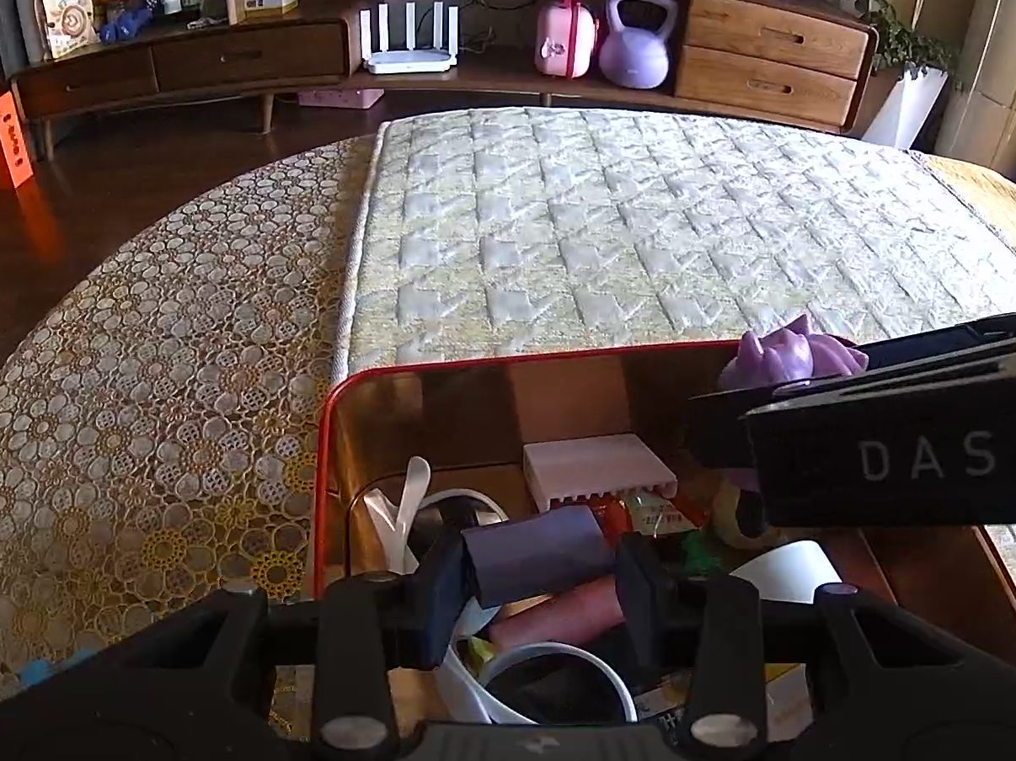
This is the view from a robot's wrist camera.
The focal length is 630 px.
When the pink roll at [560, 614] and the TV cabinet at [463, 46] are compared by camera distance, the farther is the TV cabinet.
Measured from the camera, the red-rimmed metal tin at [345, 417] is 17.6 cm away.
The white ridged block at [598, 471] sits 19.8 cm from the camera.
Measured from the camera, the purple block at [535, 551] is 14.1 cm away.
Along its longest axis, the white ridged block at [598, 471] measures 4.3 cm.
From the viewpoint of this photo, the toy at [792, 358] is 14.6 cm away.
